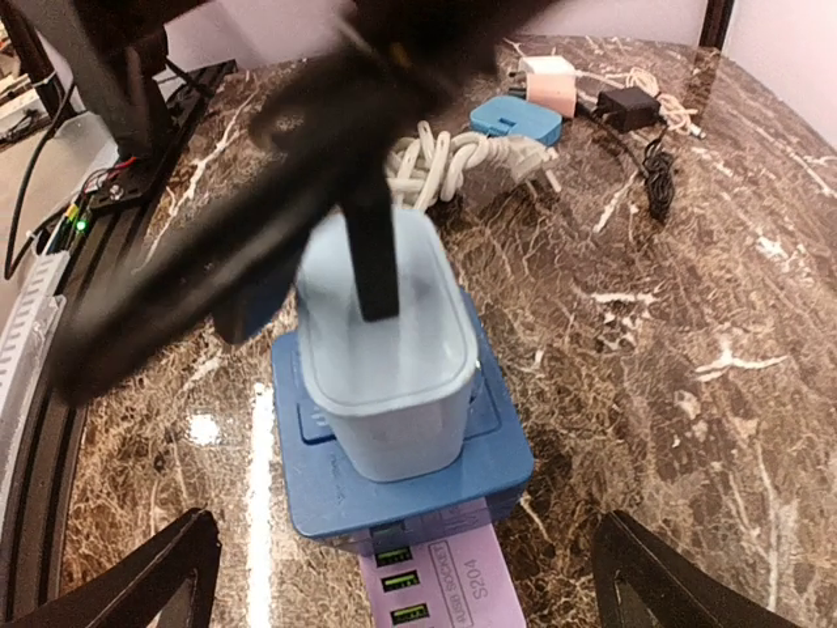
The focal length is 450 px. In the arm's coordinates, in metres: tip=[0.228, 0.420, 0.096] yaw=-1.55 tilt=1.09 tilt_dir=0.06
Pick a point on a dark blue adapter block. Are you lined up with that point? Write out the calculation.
Dark blue adapter block: pixel (432, 491)
Going straight down, the gripper lands at: (419, 564)
Error right in the image ≈ 0.006 m
Error up in the image ≈ 0.011 m
Image right, in the arm's axes = (cos(yaw), sin(yaw)) = (cos(-1.55), sin(-1.55)) = (0.021, -1.000)
Image up, in the arm's axes = (-sin(yaw), cos(yaw)) = (1.000, 0.021)
Move = error right * image right + error up * image up = 0.006 * (0.021, -1.000) + 0.011 * (1.000, 0.021) = (0.011, -0.006) m
Goal = tip + move = (0.228, 0.420) + (0.011, -0.006) = (0.239, 0.414) m
Distance to move = sqrt(0.011^2 + (-0.006)^2) = 0.013 m
Lined up (within 0.02 m)? 0.013 < 0.02, so yes
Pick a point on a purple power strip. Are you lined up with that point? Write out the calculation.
Purple power strip: pixel (438, 586)
Going straight down, the gripper lands at: (419, 564)
Error right in the image ≈ 0.007 m
Error up in the image ≈ -0.008 m
Image right, in the arm's axes = (cos(yaw), sin(yaw)) = (cos(-1.55), sin(-1.55)) = (0.021, -1.000)
Image up, in the arm's axes = (-sin(yaw), cos(yaw)) = (1.000, 0.021)
Move = error right * image right + error up * image up = 0.007 * (0.021, -1.000) + (-0.008) * (1.000, 0.021) = (-0.008, -0.007) m
Goal = tip + move = (0.228, 0.420) + (-0.008, -0.007) = (0.220, 0.413) m
Distance to move = sqrt((-0.008)^2 + (-0.007)^2) = 0.011 m
Lined up (within 0.02 m)? 0.011 < 0.02, so yes
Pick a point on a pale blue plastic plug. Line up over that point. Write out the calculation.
Pale blue plastic plug: pixel (386, 380)
Going straight down, the gripper lands at: (419, 564)
Error right in the image ≈ -0.001 m
Error up in the image ≈ 0.021 m
Image right, in the arm's axes = (cos(yaw), sin(yaw)) = (cos(-1.55), sin(-1.55)) = (0.021, -1.000)
Image up, in the arm's axes = (-sin(yaw), cos(yaw)) = (1.000, 0.021)
Move = error right * image right + error up * image up = -0.001 * (0.021, -1.000) + 0.021 * (1.000, 0.021) = (0.021, 0.001) m
Goal = tip + move = (0.228, 0.420) + (0.021, 0.001) = (0.249, 0.421) m
Distance to move = sqrt(0.021^2 + 0.001^2) = 0.021 m
Lined up before the move (within 0.02 m)? 0.021 >= 0.02, so no
